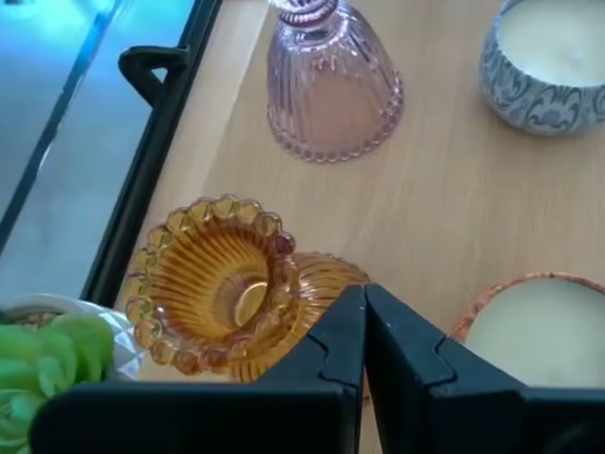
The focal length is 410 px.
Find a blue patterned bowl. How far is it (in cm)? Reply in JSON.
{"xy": [552, 109], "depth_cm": 15.3}
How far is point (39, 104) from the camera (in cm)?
174.0
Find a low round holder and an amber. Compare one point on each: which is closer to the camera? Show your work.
Low round holder: at (550, 325), depth ≈ 12.1 cm
Amber: at (231, 295), depth ≈ 9.8 cm
Compare the depths: 9.8 < 12.1
Closer: amber
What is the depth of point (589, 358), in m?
0.116
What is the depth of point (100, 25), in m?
1.885
